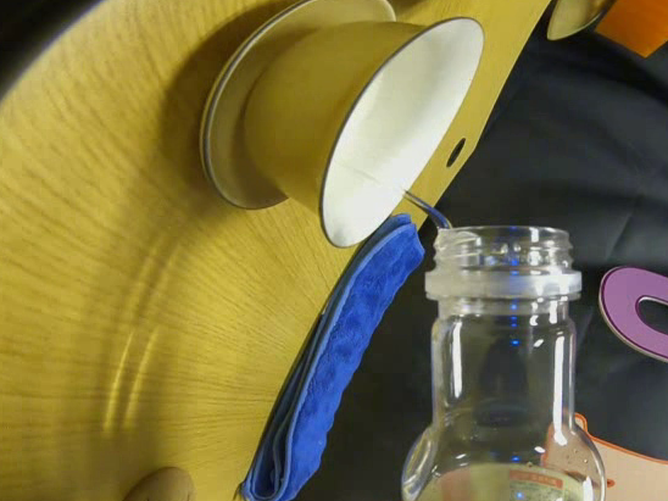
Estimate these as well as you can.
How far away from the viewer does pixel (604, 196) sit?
0.570 metres
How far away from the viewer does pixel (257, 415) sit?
0.332 metres
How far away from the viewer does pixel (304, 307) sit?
0.346 metres
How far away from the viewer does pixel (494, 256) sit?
0.085 metres
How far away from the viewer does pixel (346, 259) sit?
0.381 metres
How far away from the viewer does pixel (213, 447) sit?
0.266 metres
